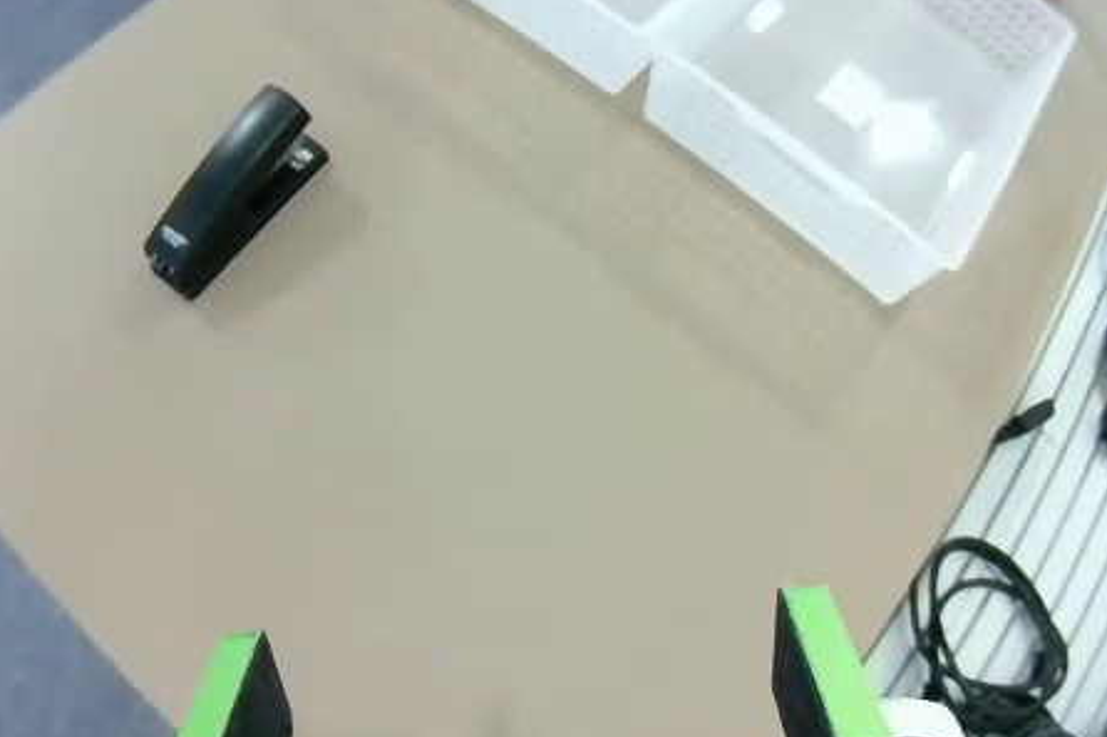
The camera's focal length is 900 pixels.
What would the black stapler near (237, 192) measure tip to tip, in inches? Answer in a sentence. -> In the real world, the longest dimension of the black stapler near (237, 192) is about 4.6 in.
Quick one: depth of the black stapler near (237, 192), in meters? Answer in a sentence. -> The black stapler near (237, 192) sits 0.459 m from the camera.
